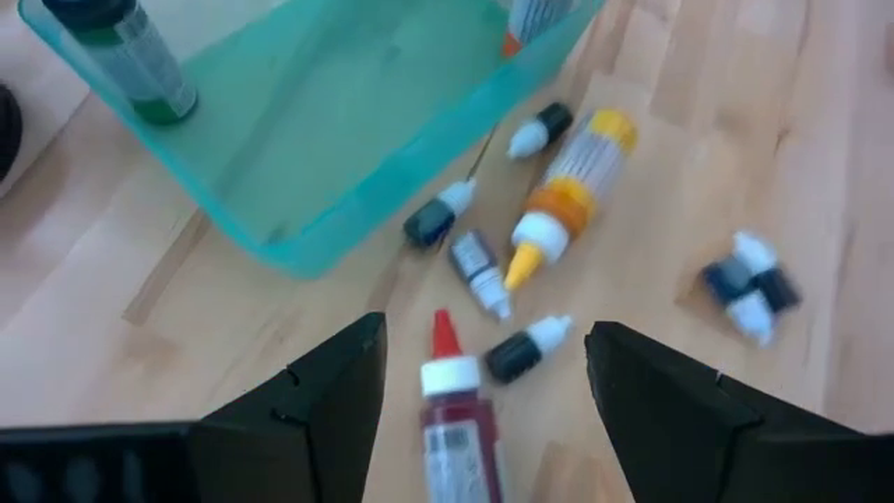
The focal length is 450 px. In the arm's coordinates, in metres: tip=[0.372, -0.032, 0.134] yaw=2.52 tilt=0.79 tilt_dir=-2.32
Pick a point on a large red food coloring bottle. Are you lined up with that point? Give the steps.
Large red food coloring bottle: pixel (464, 453)
Where the gripper would land if lowered vertically: (446, 391)
Gap right in the image ≈ 0.007 m
Gap up in the image ≈ -0.025 m
Image right, in the arm's axes = (cos(yaw), sin(yaw)) = (cos(2.52), sin(2.52)) = (-0.813, 0.582)
Image up, in the arm's axes = (-sin(yaw), cos(yaw)) = (-0.582, -0.813)
Move = gap right × image right + gap up × image up = 0.007 × (-0.813, 0.582) + (-0.025) × (-0.582, -0.813) = (0.009, 0.024) m
New position = tip + move = (0.372, -0.032) + (0.009, 0.024) = (0.381, -0.008) m
Length of the move = √(0.009² + 0.024²) = 0.026 m
Lined up (within 0.02 m)? 0.026 ≥ 0.02, so no
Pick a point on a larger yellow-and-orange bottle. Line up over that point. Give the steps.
Larger yellow-and-orange bottle: pixel (566, 200)
Where the gripper would land if lowered vertically: (446, 391)
Gap right in the image ≈ 0.060 m
Gap up in the image ≈ 0.095 m
Image right, in the arm's axes = (cos(yaw), sin(yaw)) = (cos(2.52), sin(2.52)) = (-0.813, 0.582)
Image up, in the arm's axes = (-sin(yaw), cos(yaw)) = (-0.582, -0.813)
Move = gap right × image right + gap up × image up = 0.060 × (-0.813, 0.582) + 0.095 × (-0.582, -0.813) = (-0.104, -0.042) m
New position = tip + move = (0.372, -0.032) + (-0.104, -0.042) = (0.268, -0.074) m
Length of the move = √((-0.104)² + (-0.042)²) = 0.112 m
Lined up already (within 0.02 m)? 0.112 ≥ 0.02, so no
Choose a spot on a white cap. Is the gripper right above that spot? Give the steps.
White cap: pixel (541, 231)
Where the gripper would land if lowered vertically: (446, 391)
Gap right in the image ≈ 0.047 m
Gap up in the image ≈ 0.078 m
Image right, in the arm's axes = (cos(yaw), sin(yaw)) = (cos(2.52), sin(2.52)) = (-0.813, 0.582)
Image up, in the arm's axes = (-sin(yaw), cos(yaw)) = (-0.582, -0.813)
Move = gap right × image right + gap up × image up = 0.047 × (-0.813, 0.582) + 0.078 × (-0.582, -0.813) = (-0.084, -0.036) m
New position = tip + move = (0.372, -0.032) + (-0.084, -0.036) = (0.288, -0.068) m
Length of the move = √((-0.084)² + (-0.036)²) = 0.091 m
Lined up (within 0.02 m)? 0.091 ≥ 0.02, so no
